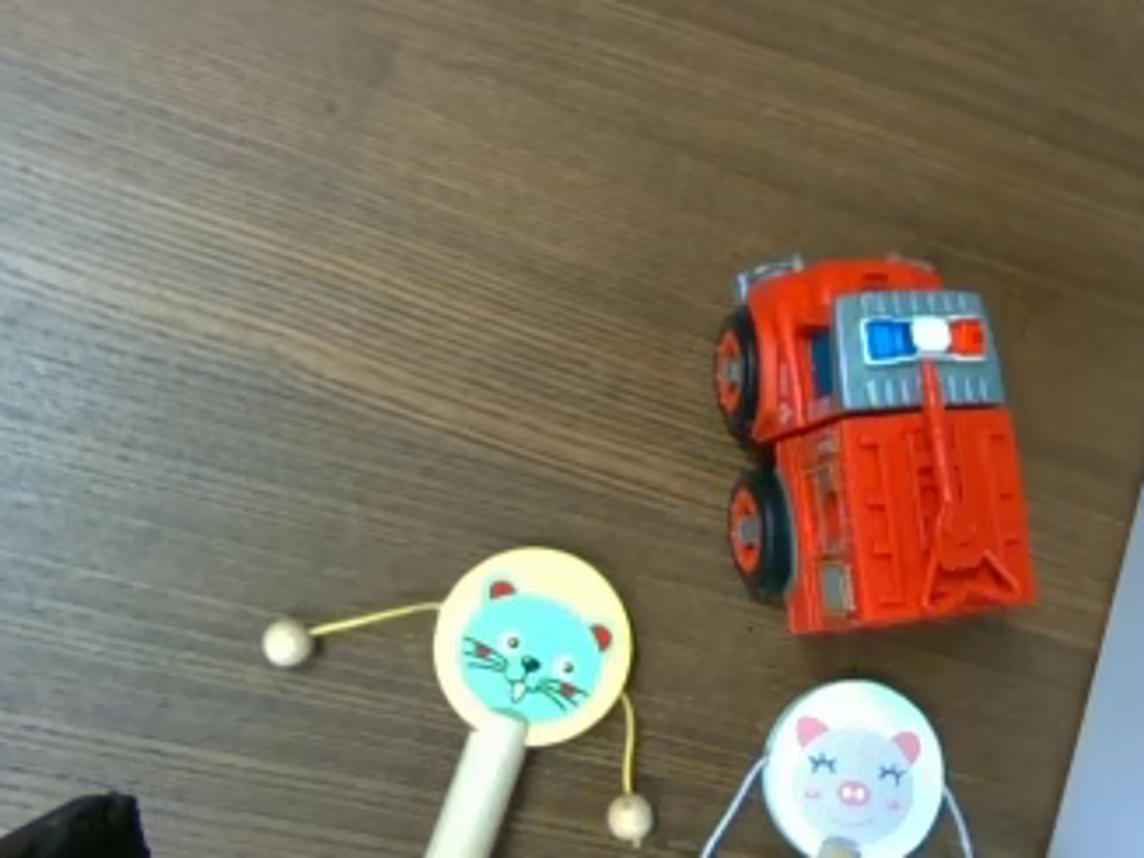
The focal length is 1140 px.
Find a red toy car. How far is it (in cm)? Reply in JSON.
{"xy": [858, 376], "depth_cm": 25.8}
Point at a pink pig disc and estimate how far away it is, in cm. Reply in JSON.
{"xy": [851, 779], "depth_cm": 30.3}
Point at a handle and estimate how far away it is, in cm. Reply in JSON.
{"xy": [470, 817], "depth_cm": 27.3}
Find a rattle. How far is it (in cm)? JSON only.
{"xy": [533, 625], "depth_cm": 28.9}
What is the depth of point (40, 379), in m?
0.280
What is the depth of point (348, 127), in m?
0.309
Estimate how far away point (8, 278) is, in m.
0.282
